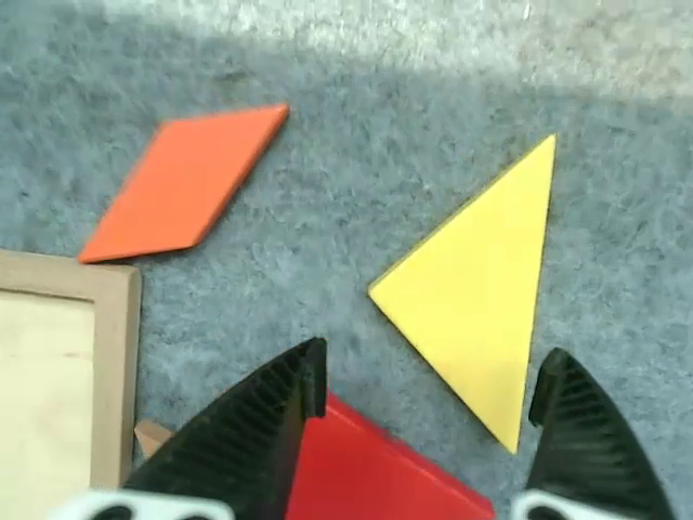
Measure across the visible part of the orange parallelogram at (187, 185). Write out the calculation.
Physical span ≈ 2.5 cm
Edges: (144, 156), (222, 209)
Span in pixels = √((222 - 144)² + (209 - 156)²) = 94 px
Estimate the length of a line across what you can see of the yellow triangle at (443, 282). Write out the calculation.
Physical span ≈ 4.5 cm
Edges: (383, 275), (535, 294)
Span in pixels = √((535 - 383)² + (294 - 275)²) = 153 px
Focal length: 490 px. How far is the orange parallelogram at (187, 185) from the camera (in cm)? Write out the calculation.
Depth = focal length × physical span / span in pixels = 490 × 2.5 / 94 = 13.0 cm
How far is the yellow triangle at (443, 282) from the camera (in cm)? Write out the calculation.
Depth = focal length × physical span / span in pixels = 490 × 4.5 / 153 = 14.4 cm
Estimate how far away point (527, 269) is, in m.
0.142
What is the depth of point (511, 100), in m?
0.142
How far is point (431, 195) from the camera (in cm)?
14.7
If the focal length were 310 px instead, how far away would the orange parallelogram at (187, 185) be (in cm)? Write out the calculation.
Depth = focal length × physical span / span in pixels = 310 × 2.5 / 94 = 8.2 cm
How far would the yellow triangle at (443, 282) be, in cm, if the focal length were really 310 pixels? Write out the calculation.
Depth = focal length × physical span / span in pixels = 310 × 4.5 / 153 = 9.1 cm
